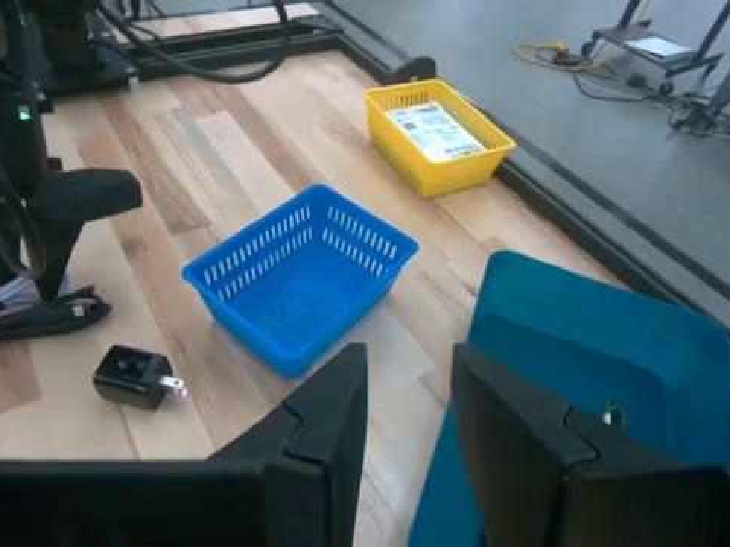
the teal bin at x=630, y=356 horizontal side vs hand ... Right
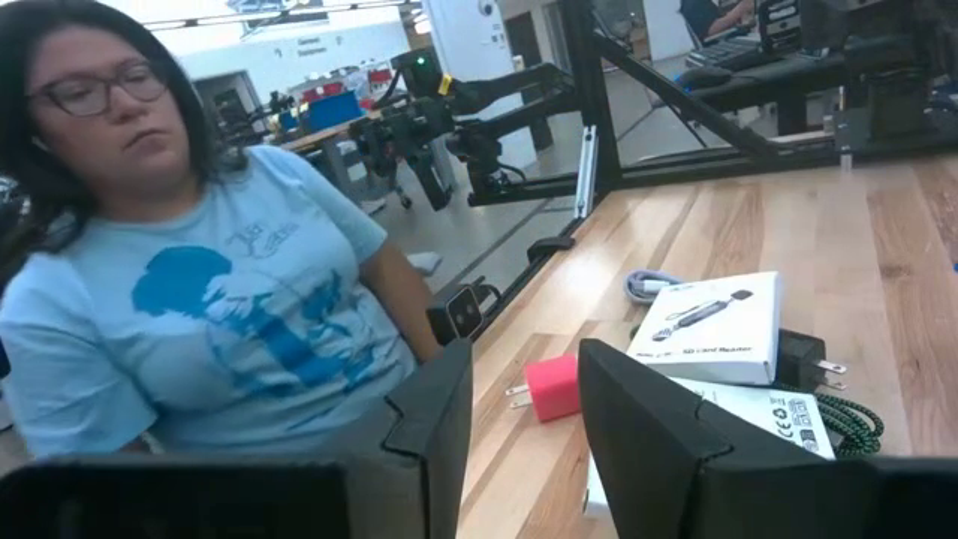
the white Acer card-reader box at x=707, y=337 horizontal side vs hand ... Right
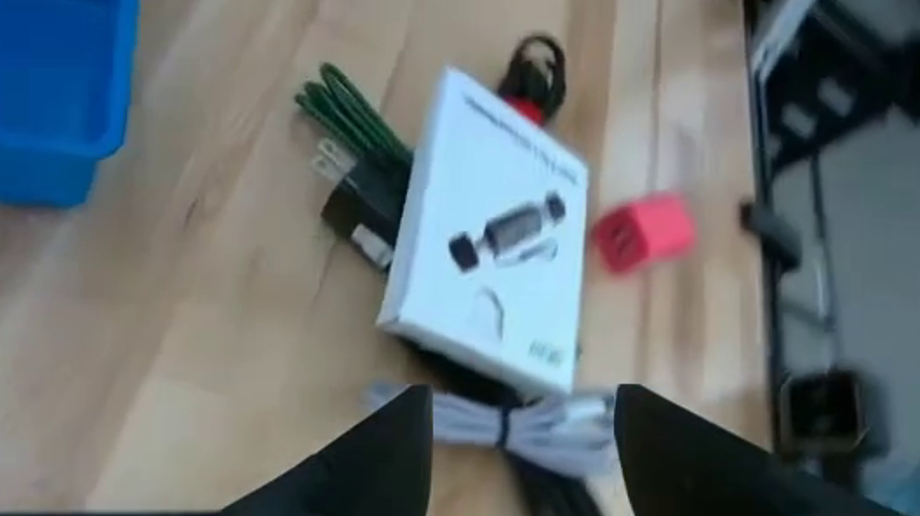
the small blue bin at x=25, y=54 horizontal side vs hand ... Left
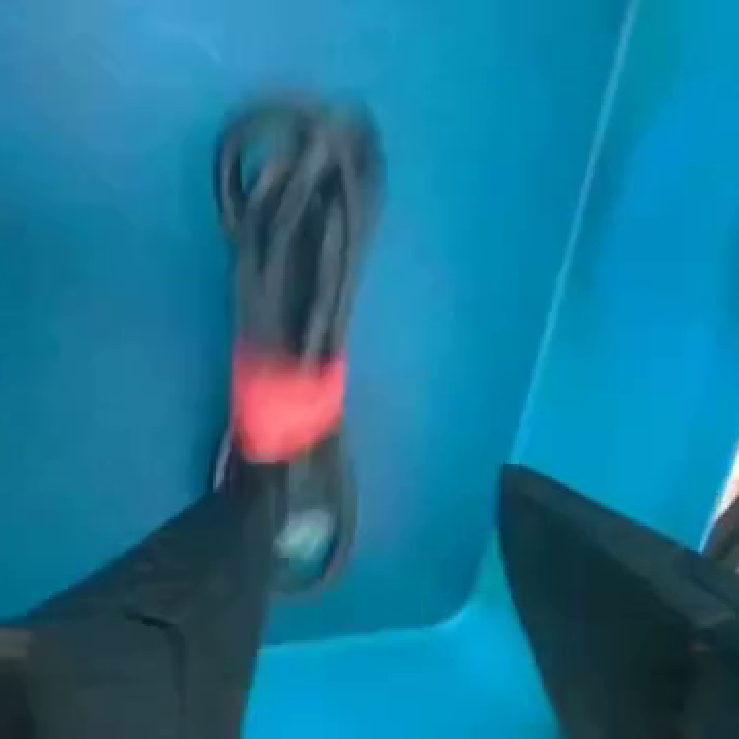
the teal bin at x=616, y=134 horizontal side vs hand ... Right
